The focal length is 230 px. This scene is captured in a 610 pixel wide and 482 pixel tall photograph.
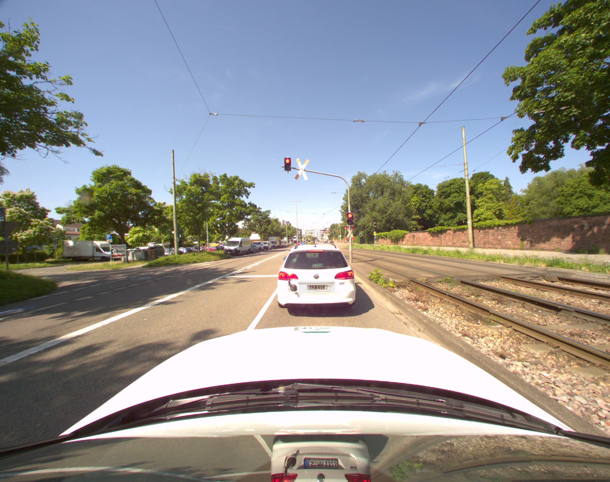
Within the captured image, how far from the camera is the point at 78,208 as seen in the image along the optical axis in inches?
831

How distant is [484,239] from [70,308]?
25009 mm

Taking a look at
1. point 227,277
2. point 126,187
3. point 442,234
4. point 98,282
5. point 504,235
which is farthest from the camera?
point 442,234

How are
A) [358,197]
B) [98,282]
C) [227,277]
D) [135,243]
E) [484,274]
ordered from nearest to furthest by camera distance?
[484,274] < [227,277] < [98,282] < [358,197] < [135,243]

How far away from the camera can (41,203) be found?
3038 centimetres

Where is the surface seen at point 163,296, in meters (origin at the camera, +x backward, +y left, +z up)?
(-6.46, 4.12, -1.60)

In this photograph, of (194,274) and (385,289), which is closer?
(385,289)

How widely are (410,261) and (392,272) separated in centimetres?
479

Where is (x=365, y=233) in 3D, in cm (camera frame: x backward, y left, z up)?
(-5312, -1314, 134)

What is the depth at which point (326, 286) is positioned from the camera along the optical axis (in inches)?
173

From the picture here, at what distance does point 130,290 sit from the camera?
8.32m

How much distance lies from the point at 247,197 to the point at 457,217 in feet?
234

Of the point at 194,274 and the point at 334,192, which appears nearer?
the point at 194,274

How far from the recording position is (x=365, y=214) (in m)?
55.7

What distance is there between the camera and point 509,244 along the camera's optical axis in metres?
16.8

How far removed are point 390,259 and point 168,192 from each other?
2307cm

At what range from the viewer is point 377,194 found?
52372mm

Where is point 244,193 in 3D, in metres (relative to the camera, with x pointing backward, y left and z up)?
(-35.66, 10.18, 7.06)

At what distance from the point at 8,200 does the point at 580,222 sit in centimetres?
5371

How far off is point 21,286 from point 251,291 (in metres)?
8.85

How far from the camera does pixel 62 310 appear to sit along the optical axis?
5813 millimetres

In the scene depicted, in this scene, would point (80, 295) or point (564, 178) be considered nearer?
point (80, 295)

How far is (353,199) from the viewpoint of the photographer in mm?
54645
